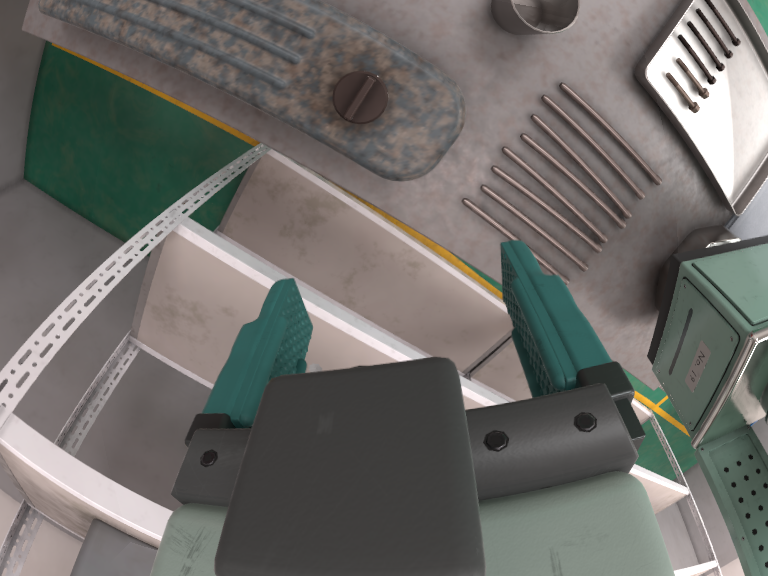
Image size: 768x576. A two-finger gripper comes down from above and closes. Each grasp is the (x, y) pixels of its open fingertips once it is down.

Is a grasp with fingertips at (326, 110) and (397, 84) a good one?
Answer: Yes

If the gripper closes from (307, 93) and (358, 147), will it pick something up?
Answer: No

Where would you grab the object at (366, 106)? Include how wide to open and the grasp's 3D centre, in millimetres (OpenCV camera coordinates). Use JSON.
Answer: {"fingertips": [[334, 68], [385, 125]], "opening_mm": 70, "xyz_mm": [-21, -168, 301]}

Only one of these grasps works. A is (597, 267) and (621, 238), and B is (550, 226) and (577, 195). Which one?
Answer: B

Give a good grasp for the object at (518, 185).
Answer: [[542, 219], [568, 187]]

